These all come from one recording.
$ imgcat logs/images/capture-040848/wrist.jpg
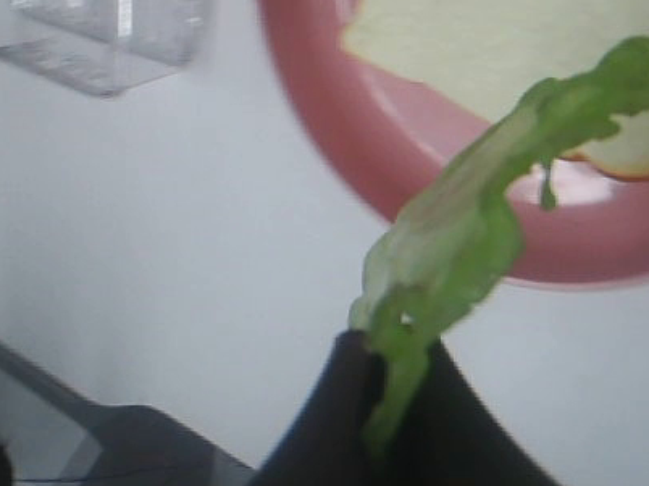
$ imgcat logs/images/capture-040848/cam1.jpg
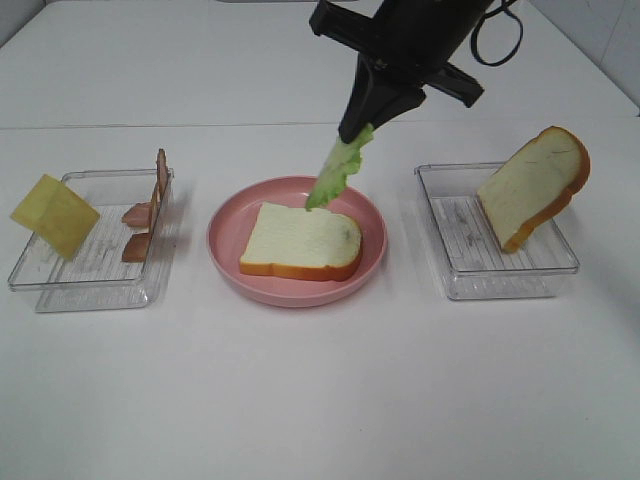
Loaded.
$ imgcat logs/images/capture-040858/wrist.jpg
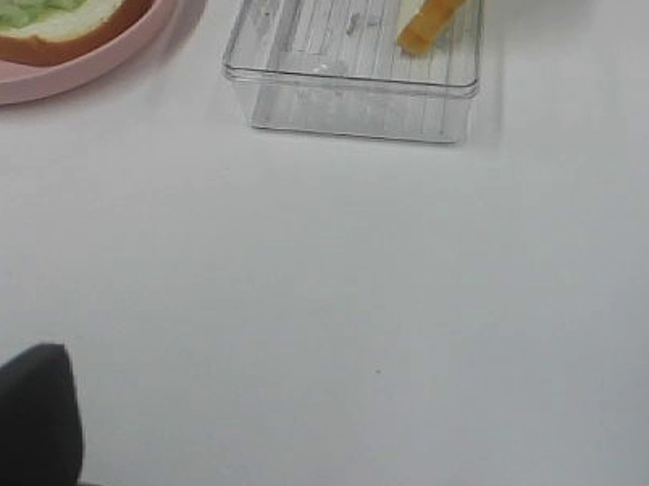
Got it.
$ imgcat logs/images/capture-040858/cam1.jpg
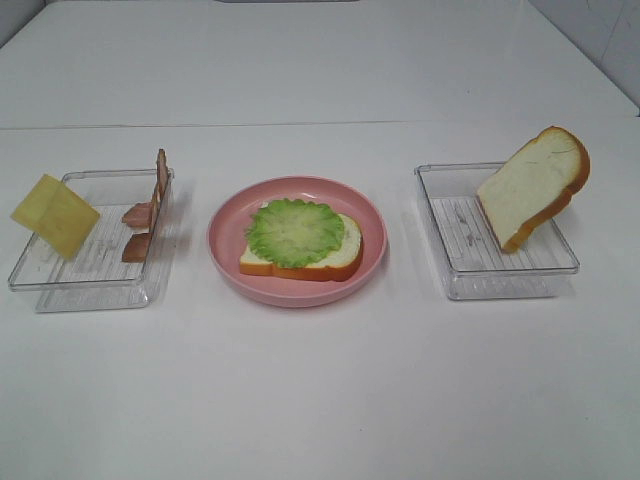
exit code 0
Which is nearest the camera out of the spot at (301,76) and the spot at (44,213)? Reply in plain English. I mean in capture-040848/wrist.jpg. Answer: The spot at (301,76) is nearer the lens.
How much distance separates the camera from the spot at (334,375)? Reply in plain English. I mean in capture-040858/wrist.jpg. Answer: I'd say 36.4 cm.
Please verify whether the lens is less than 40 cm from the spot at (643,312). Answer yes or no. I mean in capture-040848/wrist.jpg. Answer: yes
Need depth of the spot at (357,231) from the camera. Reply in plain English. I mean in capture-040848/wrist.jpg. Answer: Roughly 35.0 cm from the viewpoint.
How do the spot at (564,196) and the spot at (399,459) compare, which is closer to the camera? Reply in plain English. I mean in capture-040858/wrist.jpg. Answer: Should be the spot at (399,459).
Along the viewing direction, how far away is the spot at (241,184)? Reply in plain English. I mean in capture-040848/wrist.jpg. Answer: It's roughly 38.2 cm from the lens.
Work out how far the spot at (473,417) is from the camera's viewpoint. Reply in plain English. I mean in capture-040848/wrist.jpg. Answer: Its depth is about 9.1 cm.
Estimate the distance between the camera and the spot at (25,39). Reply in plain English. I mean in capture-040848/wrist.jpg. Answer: Roughly 43.1 cm.
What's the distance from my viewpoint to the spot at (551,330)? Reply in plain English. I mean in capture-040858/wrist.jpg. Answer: Depth: 36.7 cm.
